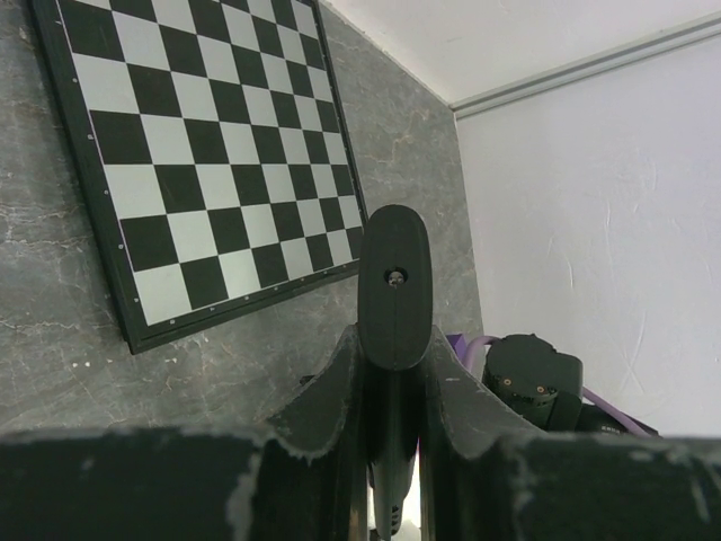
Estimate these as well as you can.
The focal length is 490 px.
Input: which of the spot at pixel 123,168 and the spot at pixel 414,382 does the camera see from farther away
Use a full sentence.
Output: Of the spot at pixel 123,168 and the spot at pixel 414,382, the one sitting further away is the spot at pixel 123,168.
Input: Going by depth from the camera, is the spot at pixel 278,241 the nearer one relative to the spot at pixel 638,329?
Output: Yes.
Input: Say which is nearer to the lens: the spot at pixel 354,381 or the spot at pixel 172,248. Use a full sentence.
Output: Comparing the spot at pixel 354,381 with the spot at pixel 172,248, the nearer to the camera is the spot at pixel 354,381.
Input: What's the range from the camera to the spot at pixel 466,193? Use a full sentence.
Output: The spot at pixel 466,193 sits 95.6cm from the camera.
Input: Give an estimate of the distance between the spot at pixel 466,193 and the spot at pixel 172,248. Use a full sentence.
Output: The actual distance between the spot at pixel 466,193 and the spot at pixel 172,248 is close to 70.6cm.
